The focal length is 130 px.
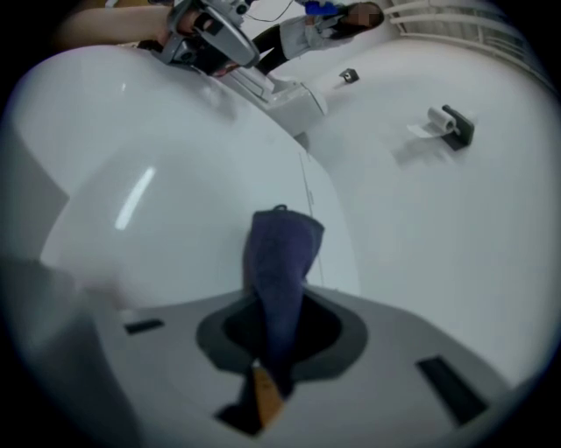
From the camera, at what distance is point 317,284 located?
170 millimetres

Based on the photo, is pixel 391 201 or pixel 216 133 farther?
pixel 391 201

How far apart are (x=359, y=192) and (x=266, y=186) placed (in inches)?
18.98

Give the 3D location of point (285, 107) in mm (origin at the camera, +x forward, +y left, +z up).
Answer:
(545, -17, 576)

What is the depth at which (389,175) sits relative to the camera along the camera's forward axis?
0.421 m

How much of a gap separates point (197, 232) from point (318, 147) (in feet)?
2.945

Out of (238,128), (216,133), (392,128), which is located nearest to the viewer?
(216,133)

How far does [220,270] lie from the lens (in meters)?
0.089

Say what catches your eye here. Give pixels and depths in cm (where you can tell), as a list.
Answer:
- lid [158,192]
- dark blue cloth [278,263]: 8.7 cm

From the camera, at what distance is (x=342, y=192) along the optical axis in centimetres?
55.6

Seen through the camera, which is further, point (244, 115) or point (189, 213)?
point (244, 115)

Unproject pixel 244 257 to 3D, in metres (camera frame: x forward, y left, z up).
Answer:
(0.108, 0.032, -0.031)

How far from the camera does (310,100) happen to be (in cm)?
51.3

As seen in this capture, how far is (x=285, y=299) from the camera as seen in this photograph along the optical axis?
0.078 m

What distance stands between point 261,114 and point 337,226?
0.303 meters

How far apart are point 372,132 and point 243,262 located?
0.818 m

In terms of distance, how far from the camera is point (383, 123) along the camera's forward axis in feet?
1.610

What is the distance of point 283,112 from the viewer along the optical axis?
56.6 cm
